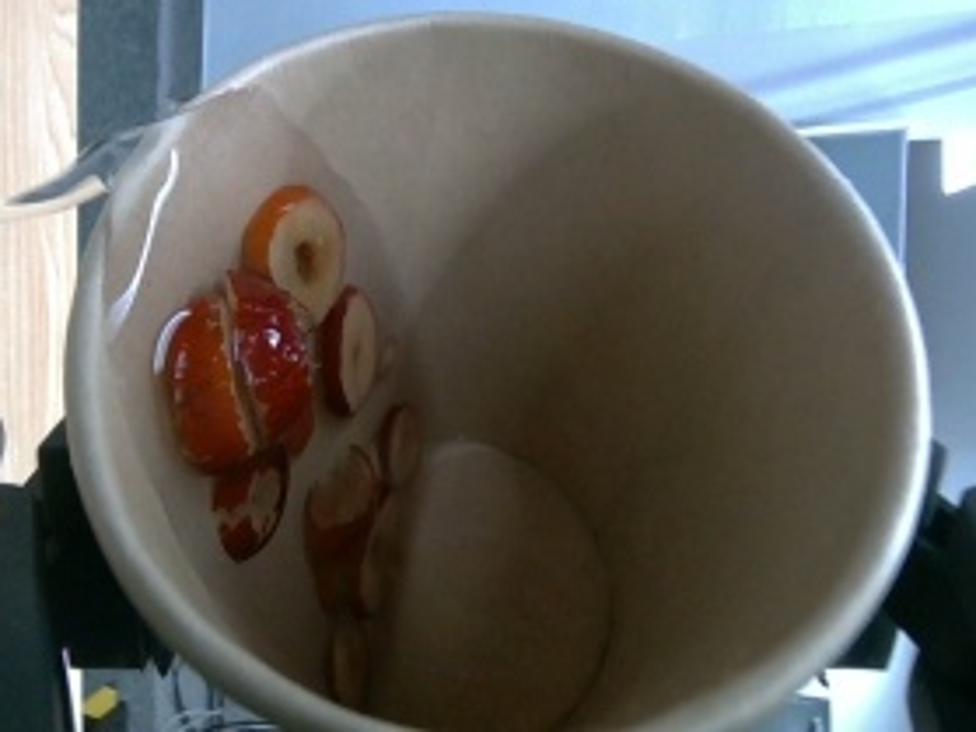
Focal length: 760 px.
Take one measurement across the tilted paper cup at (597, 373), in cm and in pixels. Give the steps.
True size ≈ 7.8 cm
Edges: (68, 373), (925, 373)
Size in the image = 925 - 68 = 857 px
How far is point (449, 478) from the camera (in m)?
0.161
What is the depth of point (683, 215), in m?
0.100
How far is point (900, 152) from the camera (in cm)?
164.7
